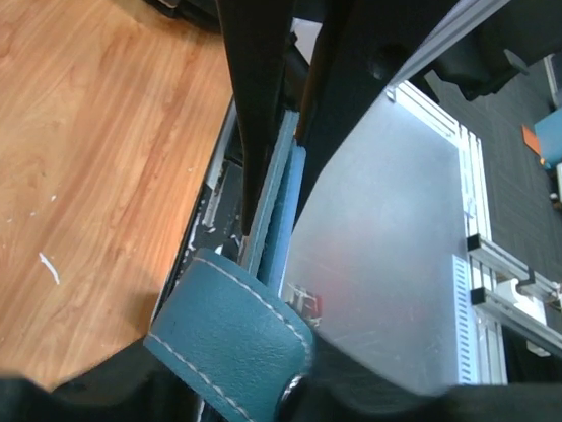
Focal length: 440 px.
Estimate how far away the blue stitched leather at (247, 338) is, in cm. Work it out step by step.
Physical size ~ 2.3 cm
Edge pixels: (196, 391), (282, 303)
Size in the image = sqrt((282 - 196)**2 + (391 - 303)**2) = 123 px
Distance = focal length * physical size / size in the image = 440 * 2.3 / 123 = 8.2 cm
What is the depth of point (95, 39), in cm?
50.7
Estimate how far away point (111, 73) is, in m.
0.50
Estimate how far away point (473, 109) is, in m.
3.05
